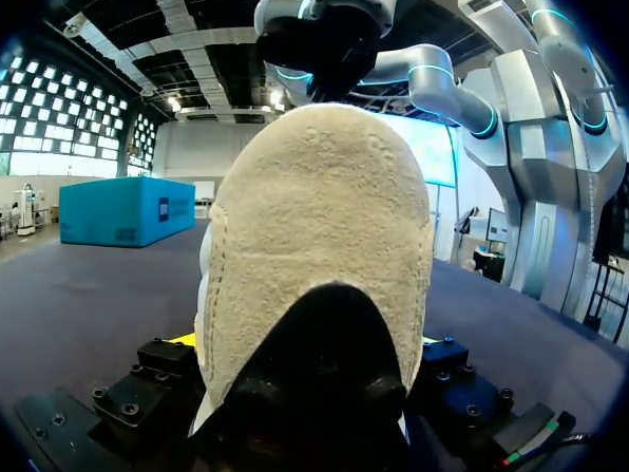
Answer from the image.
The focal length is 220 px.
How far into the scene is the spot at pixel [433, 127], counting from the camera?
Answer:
1.83 meters
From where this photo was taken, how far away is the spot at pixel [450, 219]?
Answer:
2.94 meters
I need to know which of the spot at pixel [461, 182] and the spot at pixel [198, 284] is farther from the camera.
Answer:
the spot at pixel [461, 182]
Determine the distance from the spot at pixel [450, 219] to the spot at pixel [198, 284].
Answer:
3.50 meters
